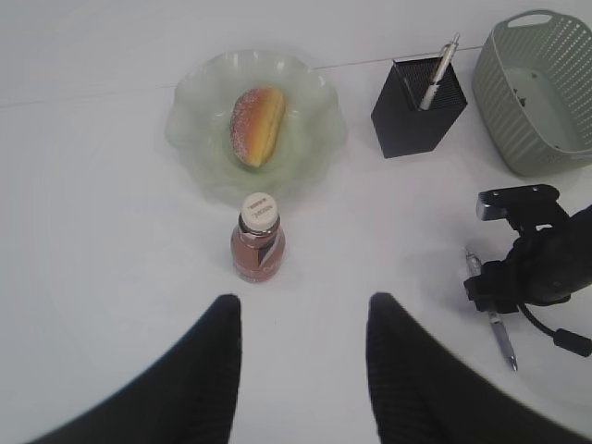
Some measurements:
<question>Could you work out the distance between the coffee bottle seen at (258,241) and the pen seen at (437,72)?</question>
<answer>About 29.3 cm apart.</answer>
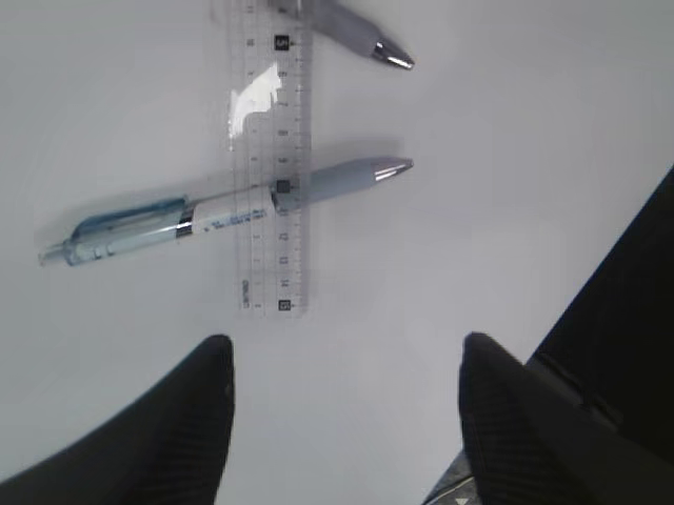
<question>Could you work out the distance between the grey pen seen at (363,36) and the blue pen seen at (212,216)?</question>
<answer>About 8.5 cm apart.</answer>
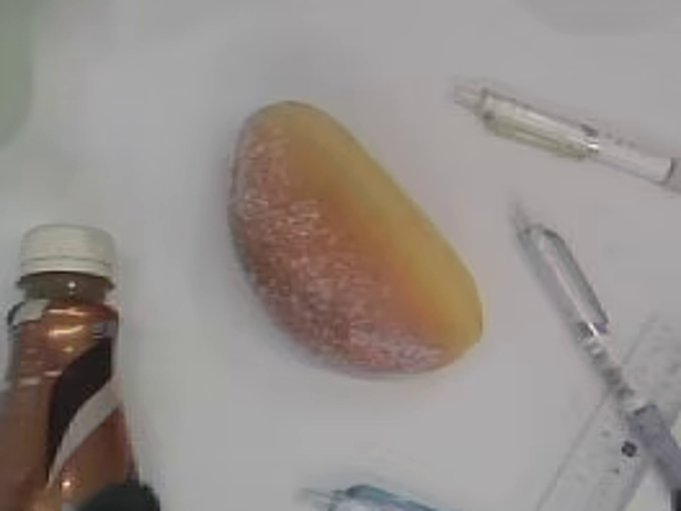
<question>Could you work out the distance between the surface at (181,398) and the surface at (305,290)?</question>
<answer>About 7.3 cm apart.</answer>
